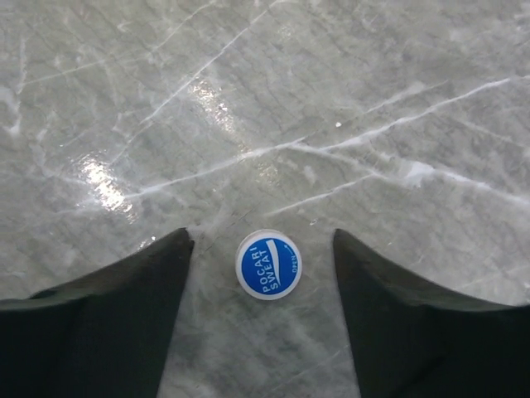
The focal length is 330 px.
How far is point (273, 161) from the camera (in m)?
0.160
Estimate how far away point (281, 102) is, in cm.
16.2
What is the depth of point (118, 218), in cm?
15.1
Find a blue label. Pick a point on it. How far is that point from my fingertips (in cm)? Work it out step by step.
Where the fingertips would meet: at (259, 237), depth: about 14.9 cm
Blue label: at (269, 265), depth: about 14.1 cm
Ahead = object depth - fingertip depth = 14.1 - 14.9 = -0.8 cm
Right of the fingertips: about 0.5 cm
Down from the fingertips: about 1.1 cm
Straight-line distance = sqrt(ahead^2 + right^2 + down^2) = sqrt((-0.8)^2 + 0.5^2 + 1.1^2) = 1.4 cm
